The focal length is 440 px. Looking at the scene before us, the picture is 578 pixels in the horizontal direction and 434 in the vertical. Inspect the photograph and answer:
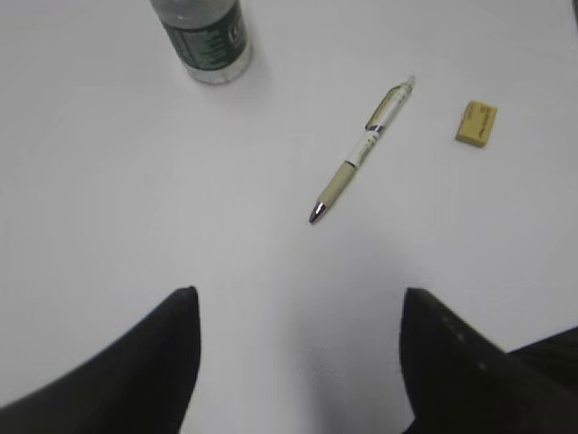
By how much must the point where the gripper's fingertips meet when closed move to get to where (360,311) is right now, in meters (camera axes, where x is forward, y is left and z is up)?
(0.193, -0.048, -0.046)

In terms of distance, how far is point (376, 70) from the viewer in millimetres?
368

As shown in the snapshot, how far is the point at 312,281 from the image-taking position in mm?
321

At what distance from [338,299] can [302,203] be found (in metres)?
0.076

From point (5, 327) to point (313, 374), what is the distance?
22.6 centimetres

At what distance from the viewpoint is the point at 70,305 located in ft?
1.076

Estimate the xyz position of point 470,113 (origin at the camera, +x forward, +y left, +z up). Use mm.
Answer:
(340, -138, 66)

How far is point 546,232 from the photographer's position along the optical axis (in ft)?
1.052

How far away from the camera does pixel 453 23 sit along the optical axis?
377 millimetres

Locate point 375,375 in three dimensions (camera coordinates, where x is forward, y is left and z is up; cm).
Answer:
(30.1, -5.8, -11.8)

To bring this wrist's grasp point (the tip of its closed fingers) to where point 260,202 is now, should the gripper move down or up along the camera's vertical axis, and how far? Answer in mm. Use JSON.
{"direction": "up", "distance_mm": 30}

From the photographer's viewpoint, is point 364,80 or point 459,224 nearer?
point 459,224

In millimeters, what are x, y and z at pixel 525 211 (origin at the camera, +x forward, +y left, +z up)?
(326, -172, -8)

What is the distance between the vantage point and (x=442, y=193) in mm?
334

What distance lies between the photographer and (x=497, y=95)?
13.96 inches

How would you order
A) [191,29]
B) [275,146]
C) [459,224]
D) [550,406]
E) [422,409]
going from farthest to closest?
[275,146] > [459,224] > [191,29] > [422,409] > [550,406]

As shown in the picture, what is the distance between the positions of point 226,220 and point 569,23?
1.066 feet

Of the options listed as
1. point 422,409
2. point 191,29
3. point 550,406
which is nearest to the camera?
point 550,406

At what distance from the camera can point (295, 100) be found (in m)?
0.365

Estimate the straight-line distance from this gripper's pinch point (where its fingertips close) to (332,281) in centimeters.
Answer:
20.4

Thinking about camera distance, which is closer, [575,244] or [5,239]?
[575,244]

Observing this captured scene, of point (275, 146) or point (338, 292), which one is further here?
point (275, 146)

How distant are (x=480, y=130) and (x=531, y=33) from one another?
0.108 meters

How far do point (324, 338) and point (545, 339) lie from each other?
0.148 meters

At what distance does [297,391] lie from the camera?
0.302 meters

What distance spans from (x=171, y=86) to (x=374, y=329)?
0.832 feet

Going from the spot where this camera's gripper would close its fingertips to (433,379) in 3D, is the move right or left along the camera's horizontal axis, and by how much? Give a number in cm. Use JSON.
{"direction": "right", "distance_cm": 2.9}
